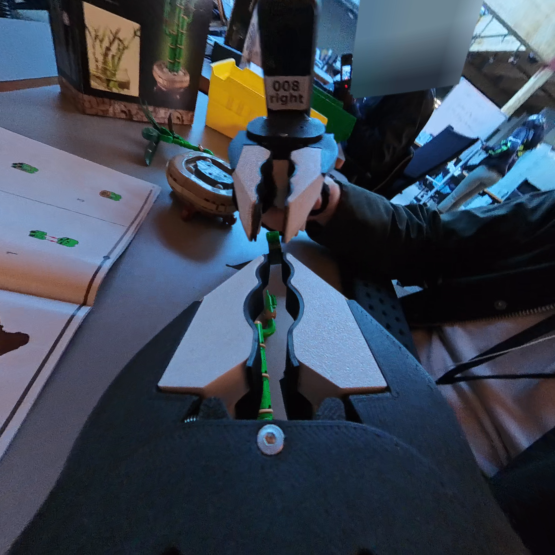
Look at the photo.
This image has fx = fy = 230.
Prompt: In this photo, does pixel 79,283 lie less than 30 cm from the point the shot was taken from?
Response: yep

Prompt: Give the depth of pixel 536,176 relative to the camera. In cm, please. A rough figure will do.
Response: 448 cm

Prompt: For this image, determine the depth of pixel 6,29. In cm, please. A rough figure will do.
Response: 39 cm

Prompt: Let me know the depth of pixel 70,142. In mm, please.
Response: 287 mm

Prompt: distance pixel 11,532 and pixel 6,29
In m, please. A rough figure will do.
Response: 0.68 m

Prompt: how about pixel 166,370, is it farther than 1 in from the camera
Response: yep

